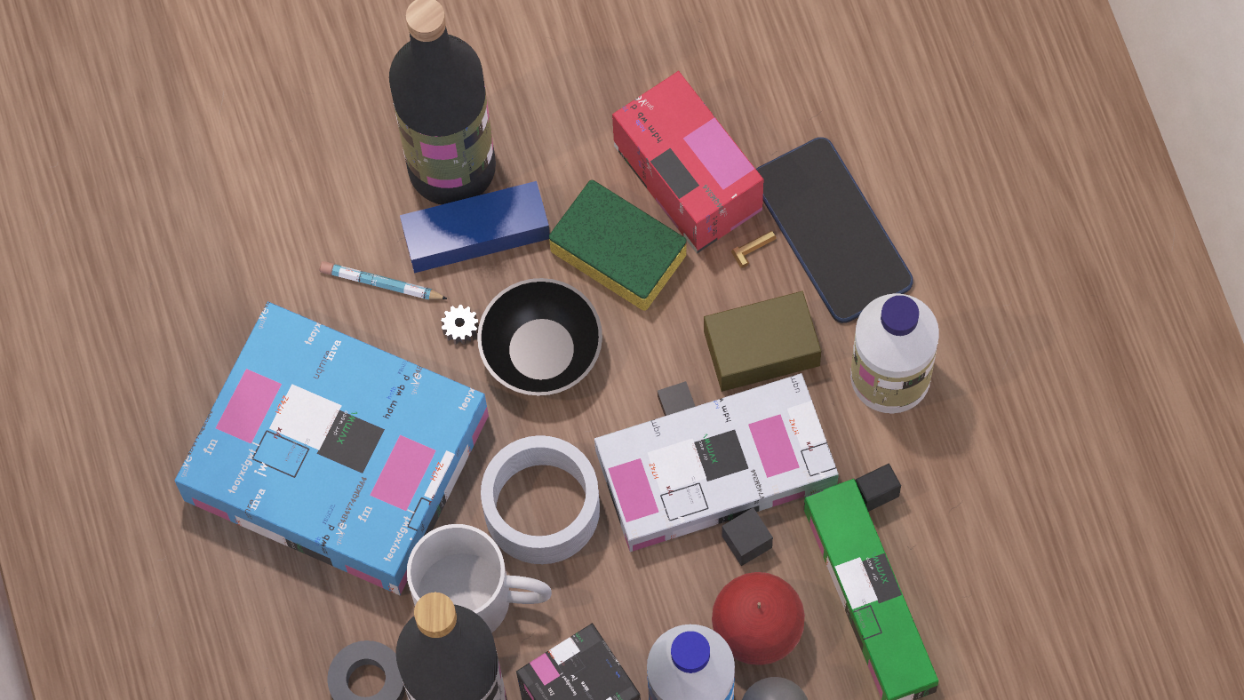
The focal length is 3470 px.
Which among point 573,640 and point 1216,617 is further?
point 1216,617

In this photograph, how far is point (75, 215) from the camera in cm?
297.4

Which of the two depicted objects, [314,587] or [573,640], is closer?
[573,640]

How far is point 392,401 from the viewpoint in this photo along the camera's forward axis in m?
2.850

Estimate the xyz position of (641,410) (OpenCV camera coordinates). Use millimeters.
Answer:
(17, 51, 2903)

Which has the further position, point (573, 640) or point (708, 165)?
point (708, 165)

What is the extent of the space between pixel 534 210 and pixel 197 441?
0.347m

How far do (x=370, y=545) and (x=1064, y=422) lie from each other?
0.586 meters

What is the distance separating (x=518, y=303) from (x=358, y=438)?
188mm

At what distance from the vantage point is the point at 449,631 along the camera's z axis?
100.19 inches

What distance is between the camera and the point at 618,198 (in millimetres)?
2930

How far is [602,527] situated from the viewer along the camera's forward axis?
2.870 m

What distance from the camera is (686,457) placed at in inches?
112.31

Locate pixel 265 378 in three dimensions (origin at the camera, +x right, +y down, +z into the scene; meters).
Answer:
(-0.294, 0.024, 2.859)

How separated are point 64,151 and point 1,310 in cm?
15.3

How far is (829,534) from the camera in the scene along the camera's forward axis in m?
2.824

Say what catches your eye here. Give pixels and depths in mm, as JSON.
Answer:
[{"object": "bowl", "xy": [539, 337], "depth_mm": 2923}, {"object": "block", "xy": [675, 398], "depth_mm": 2890}]

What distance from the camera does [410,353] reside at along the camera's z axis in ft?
9.596
